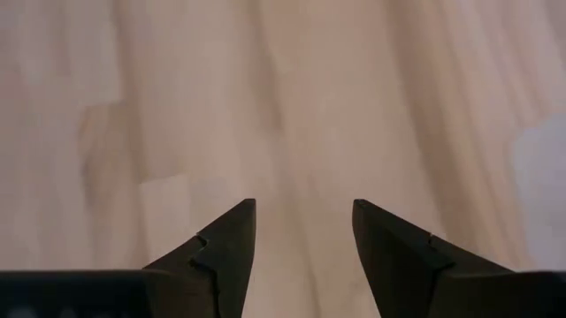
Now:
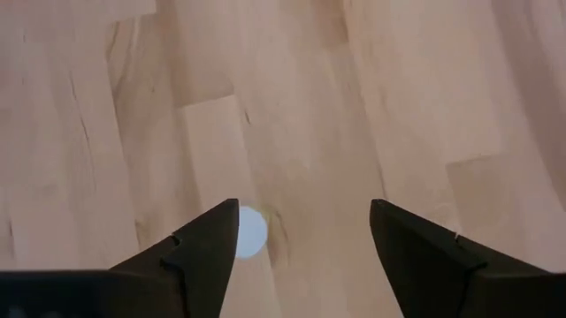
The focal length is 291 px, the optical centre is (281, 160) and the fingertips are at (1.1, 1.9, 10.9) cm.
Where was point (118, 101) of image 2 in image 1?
[87, 179]
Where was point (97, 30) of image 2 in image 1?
[72, 115]
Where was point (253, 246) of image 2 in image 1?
out of view
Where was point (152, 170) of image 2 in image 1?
[112, 237]
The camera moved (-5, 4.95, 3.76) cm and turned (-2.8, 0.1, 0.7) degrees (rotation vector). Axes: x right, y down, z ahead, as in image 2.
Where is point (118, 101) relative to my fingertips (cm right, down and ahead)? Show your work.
Match in image 1: (87, 179)
Lens distortion: small
With the camera's turn undone = (87, 179) rotated by (2.8, -0.1, -0.7) degrees = (87, 167)
Shift in y = 167 - 101 = 66 px
Pixels from centre = 167 - 160 = 7 px
Depth = (focal length * move down - pixels from centre * move ahead) / shift = (291 * 4.95 - 7 * 3.76) / 66 = (1440.45 - 26.32) / 66 = 1414.13 / 66 = 21.4 cm
Right of the camera = (x - centre x) * depth / focal length = (118 - 281) * 21.4 / 291 = -12.0 cm
Down from the camera = (y - centre y) * depth / focal length = (101 - 160) * 21.4 / 291 = -4.3 cm
From the fingertips = (right, down, depth) - fingertips = (-12.0, -4.3, 21.4) - (1.1, 1.9, 10.9) = (-13.1, -6.2, 10.5) cm
Would closing now pinch that exact spot? no
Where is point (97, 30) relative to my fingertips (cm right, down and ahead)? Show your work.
Match in image 1: (72, 115)
Lens distortion: small
With the camera's turn undone = (72, 115) rotated by (2.8, -0.1, -0.7) degrees = (69, 103)
Shift in y = 103 - 30 = 73 px
Pixels from centre = 103 - 160 = -57 px
Depth = (focal length * move down - pixels from centre * move ahead) / shift = (291 * 4.95 - (-57) * 3.76) / 73 = (1440.45 - (-214.32)) / 73 = 1654.77 / 73 = 22.7 cm
Right of the camera ~ -14.5 cm
Down from the camera ~ -10.3 cm
From the fingertips = (right, down, depth) - fingertips = (-14.5, -10.3, 22.7) - (1.1, 1.9, 10.9) = (-15.6, -12.2, 11.8) cm
Would closing now pinch that exact spot? no
